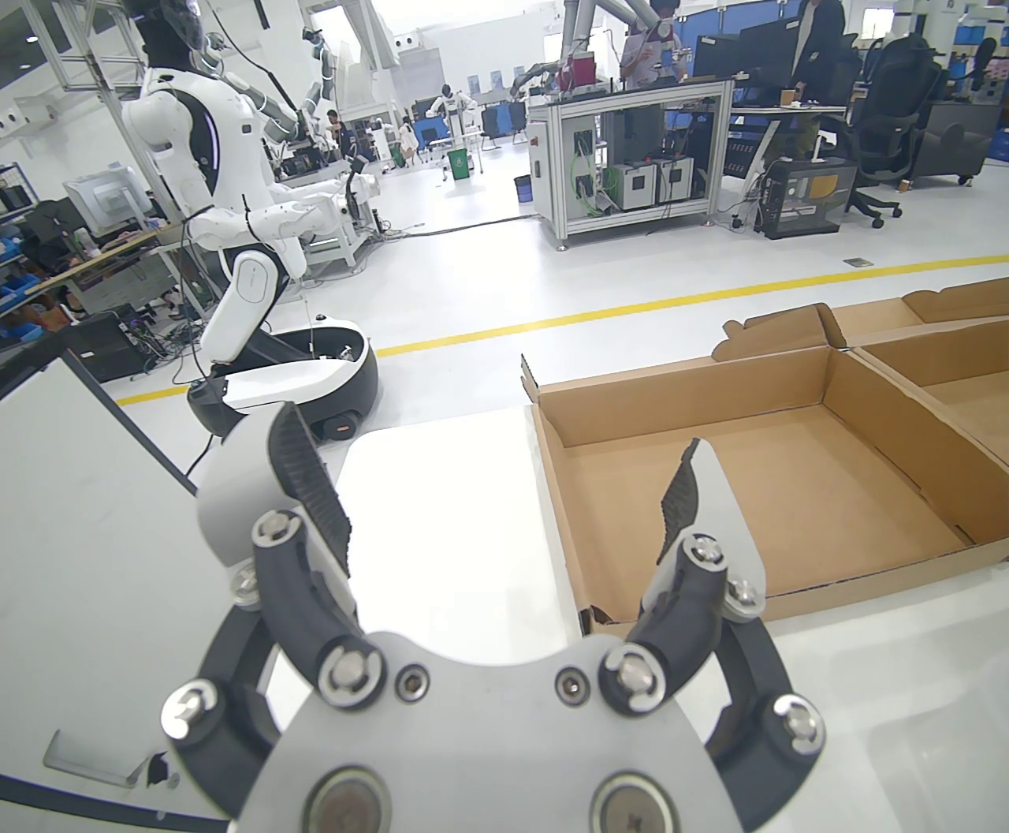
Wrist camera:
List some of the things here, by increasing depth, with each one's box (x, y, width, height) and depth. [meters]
1. open cardboard box: [523, 346, 486, 287], 0.313 m
2. white humanoid robot: [124, 0, 254, 439], 0.968 m
3. computer monitor: [739, 17, 61, 72], 2.057 m
4. computer monitor: [691, 35, 49, 43], 2.383 m
5. white control box: [607, 162, 50, 49], 2.567 m
6. white control box: [656, 157, 37, 47], 2.575 m
7. computer monitor: [64, 166, 88, 70], 2.636 m
8. blue trash bin: [514, 175, 19, 29], 4.002 m
9. black office chair: [508, 102, 19, 42], 5.402 m
10. white humanoid robot: [426, 84, 51, 54], 5.421 m
11. green trash bin: [448, 148, 22, 33], 5.482 m
12. black office chair: [481, 106, 20, 44], 5.707 m

